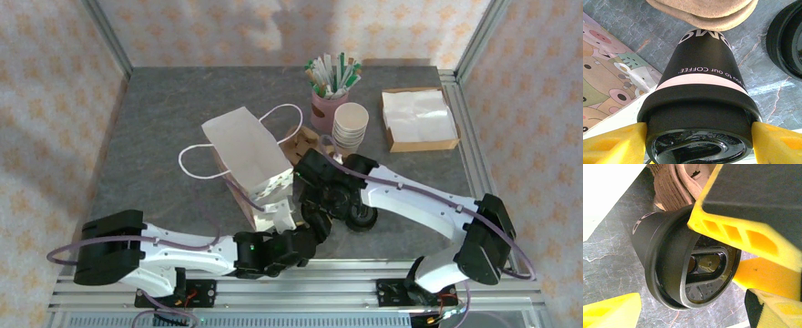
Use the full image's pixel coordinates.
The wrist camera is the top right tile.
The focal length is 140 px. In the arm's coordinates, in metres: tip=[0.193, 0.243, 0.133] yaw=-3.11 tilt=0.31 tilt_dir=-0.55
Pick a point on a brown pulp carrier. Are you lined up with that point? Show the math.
Brown pulp carrier: pixel (701, 6)
Where the gripper would land: (699, 128)
Error right in the image ≈ -0.006 m
Error up in the image ≈ 0.077 m
Image right, in the arm's axes = (cos(yaw), sin(yaw)) = (cos(-3.11), sin(-3.11)) = (-1.000, -0.032)
Image up, in the arm's axes = (-sin(yaw), cos(yaw)) = (0.032, -1.000)
Move = error right × image right + error up × image up = -0.006 × (-1.000, -0.032) + 0.077 × (0.032, -1.000) = (0.008, -0.077) m
Target = tip + move = (0.193, 0.243) + (0.008, -0.077) = (0.201, 0.166) m
Distance to move = √(0.008² + (-0.077)²) = 0.077 m
Lined up (within 0.02 m)? 0.077 ≥ 0.02, so no
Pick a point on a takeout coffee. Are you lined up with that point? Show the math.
Takeout coffee: pixel (701, 94)
Where the gripper would land: (699, 128)
Error right in the image ≈ 0.004 m
Error up in the image ≈ 0.029 m
Image right, in the arm's axes = (cos(yaw), sin(yaw)) = (cos(-3.11), sin(-3.11)) = (-1.000, -0.032)
Image up, in the arm's axes = (-sin(yaw), cos(yaw)) = (0.032, -1.000)
Move = error right × image right + error up × image up = 0.004 × (-1.000, -0.032) + 0.029 × (0.032, -1.000) = (-0.003, -0.029) m
Target = tip + move = (0.193, 0.243) + (-0.003, -0.029) = (0.190, 0.214) m
Distance to move = √((-0.003)² + (-0.029)²) = 0.029 m
Lined up (within 0.02 m)? 0.029 ≥ 0.02, so no
